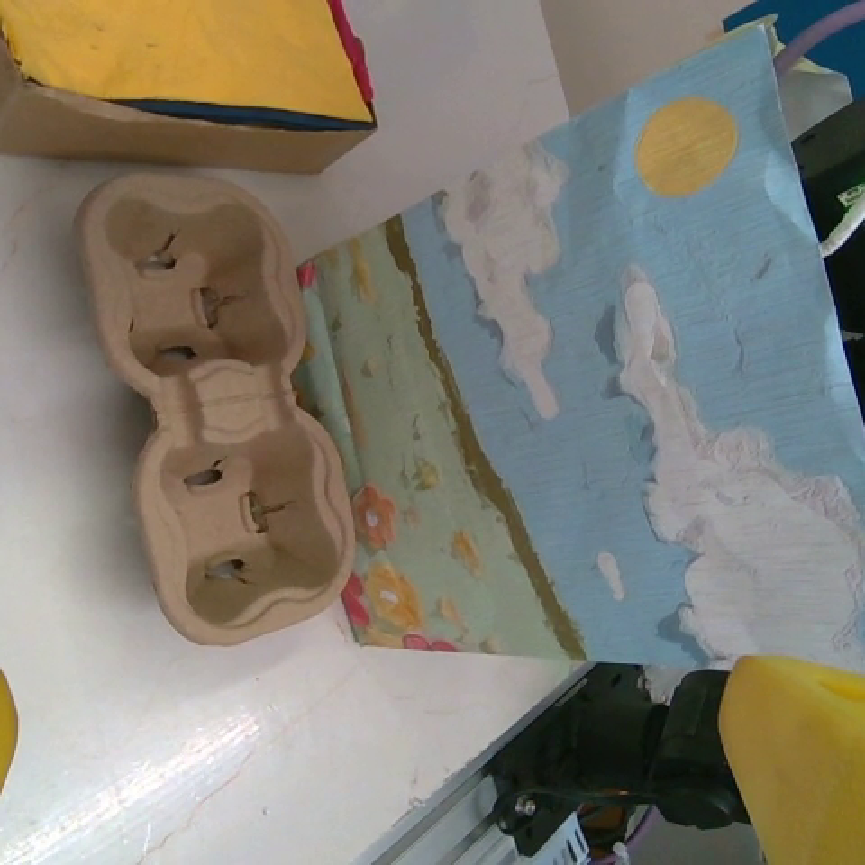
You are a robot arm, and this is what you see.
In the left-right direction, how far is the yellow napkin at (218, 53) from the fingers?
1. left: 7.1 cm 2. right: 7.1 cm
1.
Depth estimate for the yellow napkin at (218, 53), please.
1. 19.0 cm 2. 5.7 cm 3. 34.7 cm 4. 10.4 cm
3.
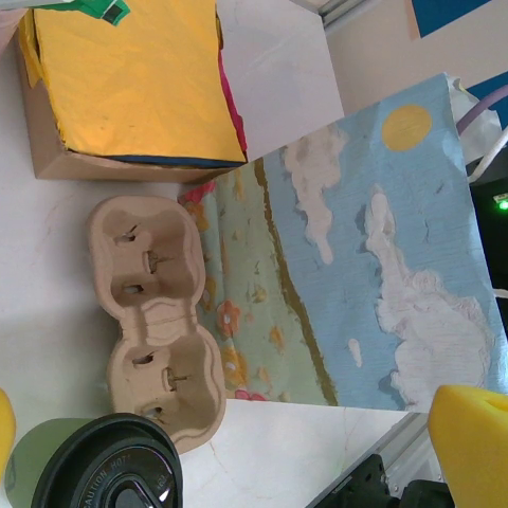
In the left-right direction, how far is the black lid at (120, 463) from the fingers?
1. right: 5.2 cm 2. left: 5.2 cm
2.
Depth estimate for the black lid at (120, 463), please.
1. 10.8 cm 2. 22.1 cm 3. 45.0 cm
2.
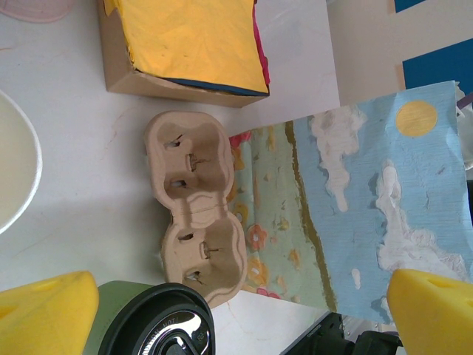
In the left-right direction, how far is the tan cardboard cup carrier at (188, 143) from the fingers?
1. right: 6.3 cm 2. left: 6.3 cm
2.
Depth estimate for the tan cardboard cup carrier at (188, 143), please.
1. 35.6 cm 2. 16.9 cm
1.
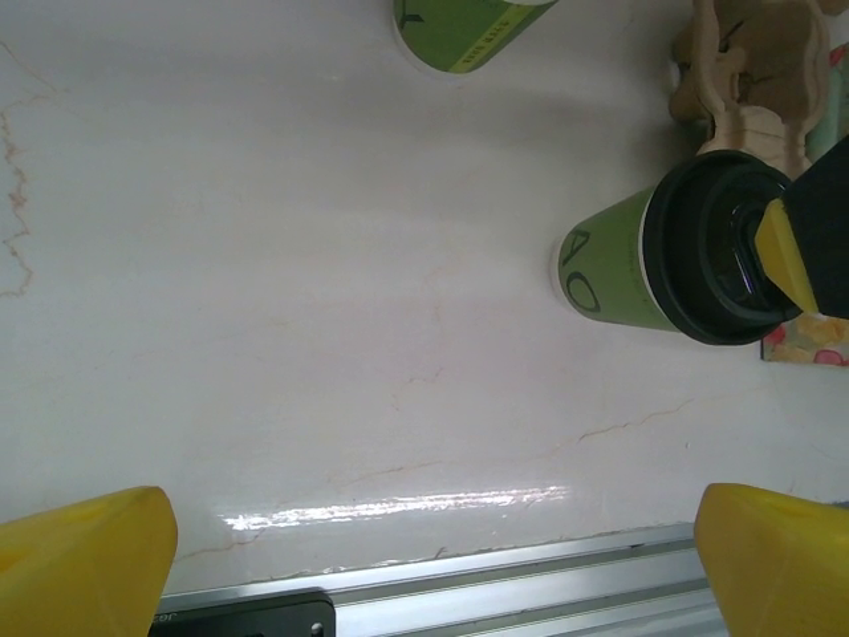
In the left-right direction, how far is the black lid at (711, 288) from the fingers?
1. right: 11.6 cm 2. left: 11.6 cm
1.
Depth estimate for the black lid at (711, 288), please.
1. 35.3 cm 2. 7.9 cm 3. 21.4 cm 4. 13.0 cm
3.
